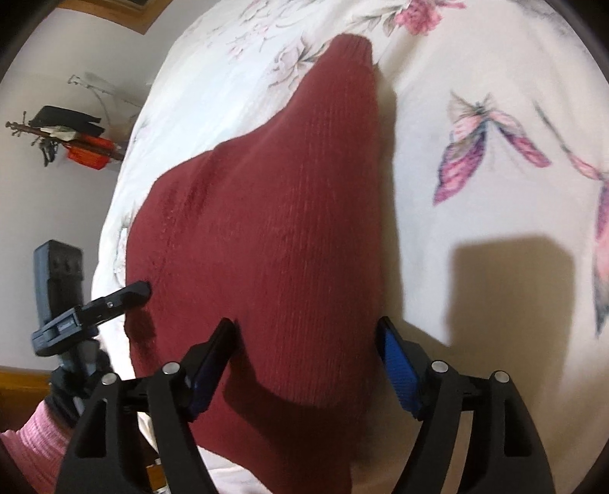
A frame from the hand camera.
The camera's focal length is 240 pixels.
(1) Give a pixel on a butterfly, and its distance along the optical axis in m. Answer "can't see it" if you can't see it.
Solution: 463,162, 0.122 meters
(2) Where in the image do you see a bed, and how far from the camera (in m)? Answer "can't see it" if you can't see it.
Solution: 476,246, 0.114 meters
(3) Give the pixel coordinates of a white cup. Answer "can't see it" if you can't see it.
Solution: can't see it
